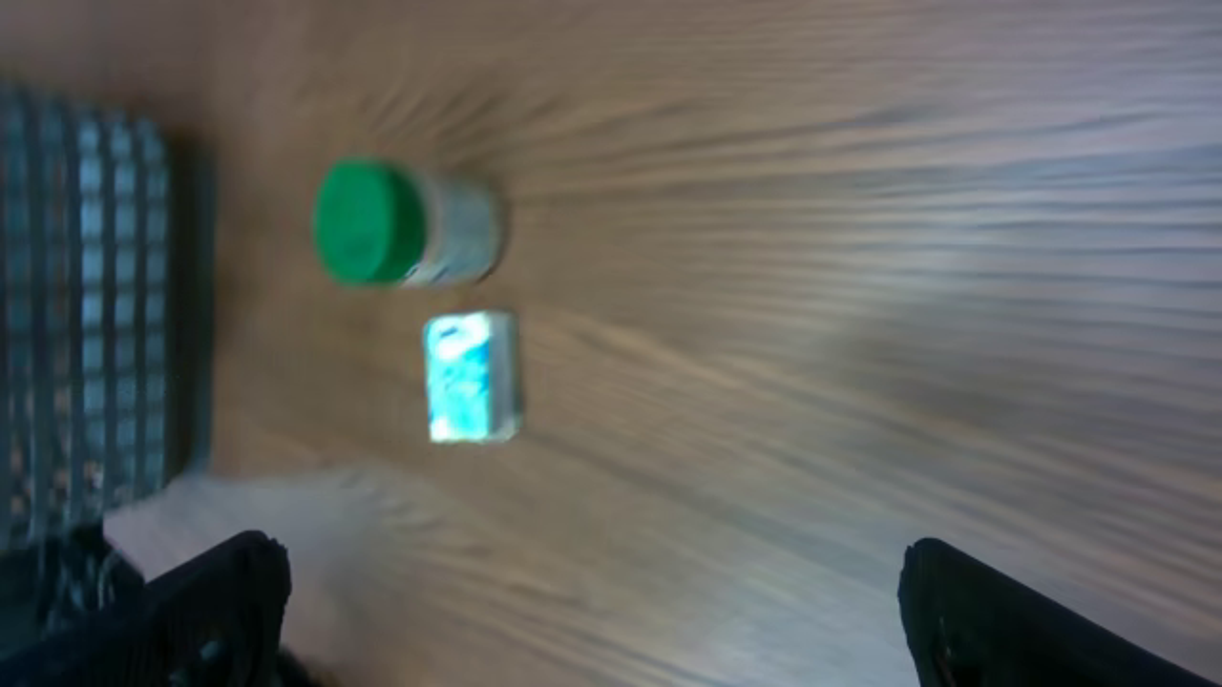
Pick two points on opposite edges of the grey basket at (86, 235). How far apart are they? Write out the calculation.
Real span ≈ 35.3 cm
Opposite edges: (88, 107), (88, 521)
Span in pixels = 521 - 107 = 414 px
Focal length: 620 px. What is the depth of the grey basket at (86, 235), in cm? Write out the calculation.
Distance from the camera = focal length * real span / span in pixels = 620 * 35.3 / 414 = 52.9 cm
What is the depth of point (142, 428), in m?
0.555
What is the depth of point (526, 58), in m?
0.361
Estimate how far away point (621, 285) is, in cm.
33.4
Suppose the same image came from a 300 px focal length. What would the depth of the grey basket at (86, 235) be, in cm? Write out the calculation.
Distance from the camera = focal length * real span / span in pixels = 300 * 35.3 / 414 = 25.6 cm
